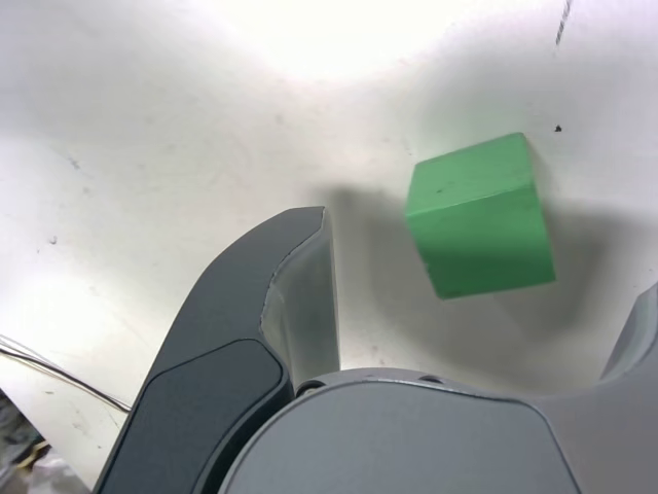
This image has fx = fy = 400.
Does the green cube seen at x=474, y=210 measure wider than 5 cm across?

no

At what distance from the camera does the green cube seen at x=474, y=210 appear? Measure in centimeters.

12.2

